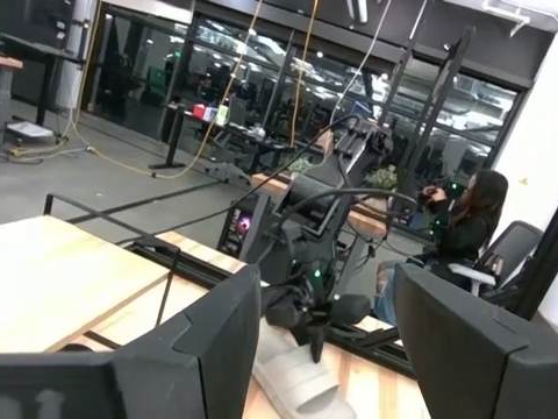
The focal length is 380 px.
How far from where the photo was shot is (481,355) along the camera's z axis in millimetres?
63

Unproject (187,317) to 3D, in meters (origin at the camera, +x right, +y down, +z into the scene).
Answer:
(-0.017, 0.020, 0.072)

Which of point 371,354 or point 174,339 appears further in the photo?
point 371,354

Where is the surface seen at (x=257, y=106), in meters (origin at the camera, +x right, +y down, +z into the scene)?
(-0.274, -1.326, 4.880)

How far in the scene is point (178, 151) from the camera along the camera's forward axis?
16.290 ft

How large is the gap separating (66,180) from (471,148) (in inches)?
184.16

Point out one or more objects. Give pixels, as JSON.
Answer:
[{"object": "seated person", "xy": [471, 215]}]

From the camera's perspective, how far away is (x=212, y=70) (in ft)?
16.087

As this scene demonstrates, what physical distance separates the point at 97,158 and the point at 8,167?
105.2 cm

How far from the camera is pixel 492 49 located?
4629 mm

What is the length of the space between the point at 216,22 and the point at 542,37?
13.285 feet

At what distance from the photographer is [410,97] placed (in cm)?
469.9

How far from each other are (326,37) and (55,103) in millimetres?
3412

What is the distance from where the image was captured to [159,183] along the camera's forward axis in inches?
164.18

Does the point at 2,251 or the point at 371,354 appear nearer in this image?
the point at 2,251

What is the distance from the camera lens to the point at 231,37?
480.1 cm

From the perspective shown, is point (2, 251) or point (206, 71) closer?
point (2, 251)

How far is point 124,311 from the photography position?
0.630m
